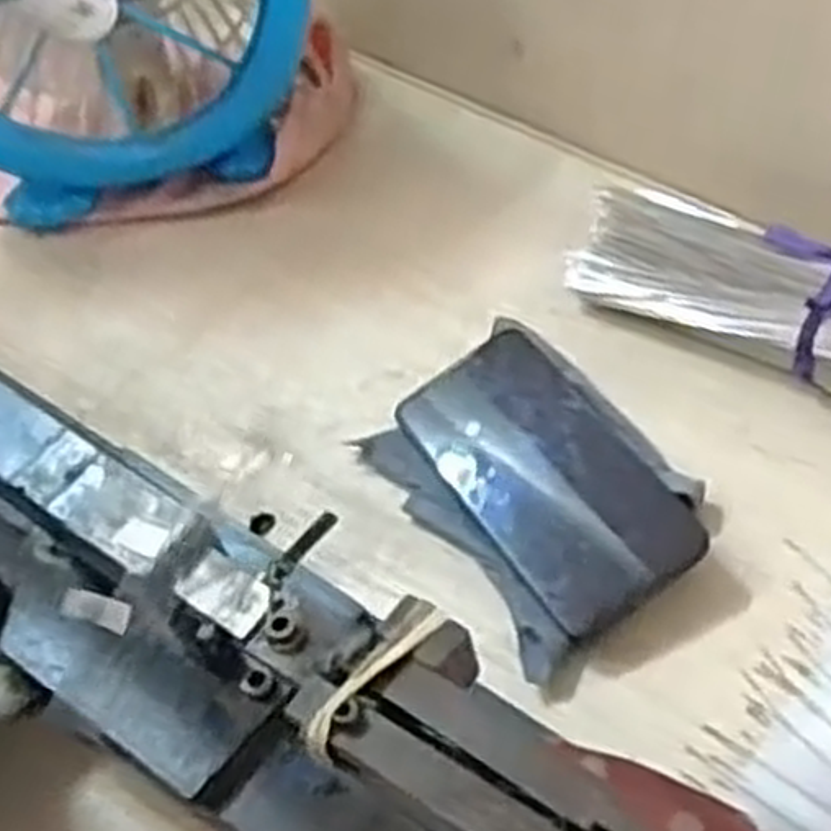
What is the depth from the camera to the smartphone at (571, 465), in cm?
57.8
